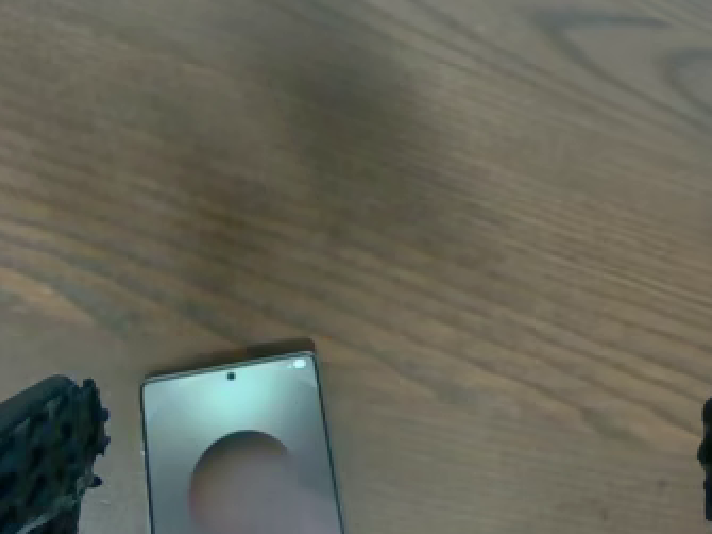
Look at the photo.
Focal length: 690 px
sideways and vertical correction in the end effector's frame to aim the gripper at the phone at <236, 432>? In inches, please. left: 2.8, then down: 6.1
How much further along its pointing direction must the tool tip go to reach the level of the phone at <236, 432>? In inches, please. 5.6
